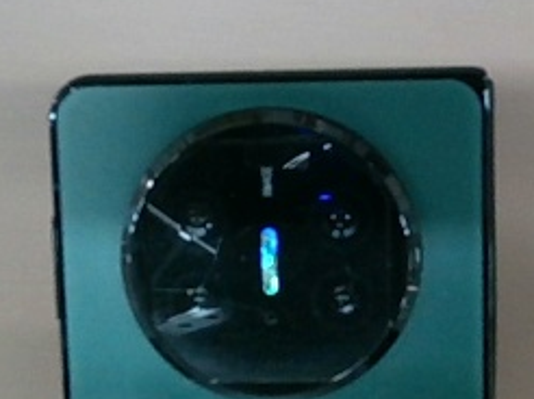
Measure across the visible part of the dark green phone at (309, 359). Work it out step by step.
True size ≈ 6.6 cm
Edge pixels: (65, 364), (488, 357)
Apparent size = √((488 − 65)² + (364 − 357)²) = 423 px
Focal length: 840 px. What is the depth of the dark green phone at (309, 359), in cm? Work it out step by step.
Depth = focal length × true size / apparent size = 840 × 6.6 / 423 = 13.1 cm
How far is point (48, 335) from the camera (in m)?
0.245
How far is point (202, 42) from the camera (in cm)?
22.9
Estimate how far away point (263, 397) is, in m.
0.129
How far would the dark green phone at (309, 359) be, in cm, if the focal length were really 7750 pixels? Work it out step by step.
Depth = focal length × true size / apparent size = 7750 × 6.6 / 423 = 120.9 cm
